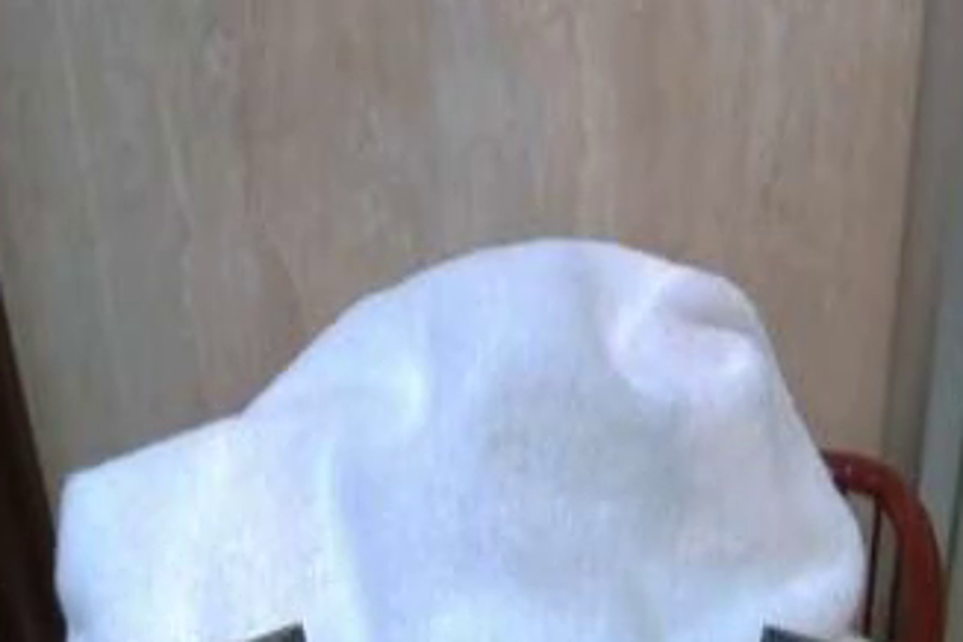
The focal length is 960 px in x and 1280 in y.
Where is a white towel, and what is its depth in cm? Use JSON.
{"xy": [531, 493], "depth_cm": 34.2}
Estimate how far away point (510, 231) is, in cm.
52.6
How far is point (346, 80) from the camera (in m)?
0.495
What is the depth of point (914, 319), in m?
0.528
